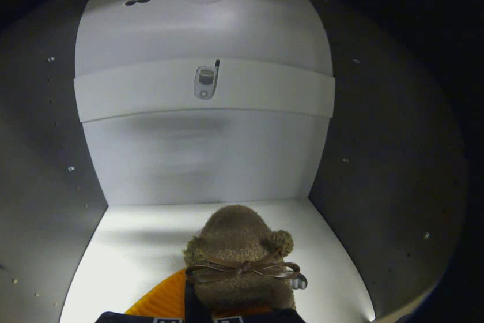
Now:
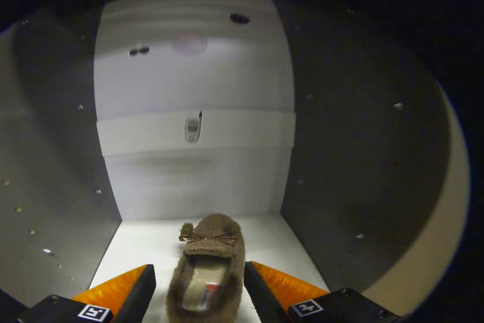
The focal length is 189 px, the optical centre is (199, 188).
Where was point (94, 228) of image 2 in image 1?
[67, 220]
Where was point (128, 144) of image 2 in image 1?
[116, 103]
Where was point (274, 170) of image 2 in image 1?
[306, 144]
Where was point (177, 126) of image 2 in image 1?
[185, 77]
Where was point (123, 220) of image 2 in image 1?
[109, 206]
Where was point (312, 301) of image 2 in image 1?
on the gripper
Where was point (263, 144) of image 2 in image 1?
[295, 109]
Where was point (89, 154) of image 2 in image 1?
[60, 118]
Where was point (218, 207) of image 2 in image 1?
[232, 188]
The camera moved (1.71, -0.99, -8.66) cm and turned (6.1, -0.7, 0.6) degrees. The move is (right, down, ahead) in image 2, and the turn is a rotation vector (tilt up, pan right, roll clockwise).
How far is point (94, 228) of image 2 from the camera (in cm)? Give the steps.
Match in image 1: (67, 220)
Lens distortion: too large to triangulate
Depth by eye ≈ 24.7 cm
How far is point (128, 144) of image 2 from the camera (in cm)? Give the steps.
Match in image 1: (116, 103)
Lens distortion: too large to triangulate
Depth by eye ≈ 28.2 cm
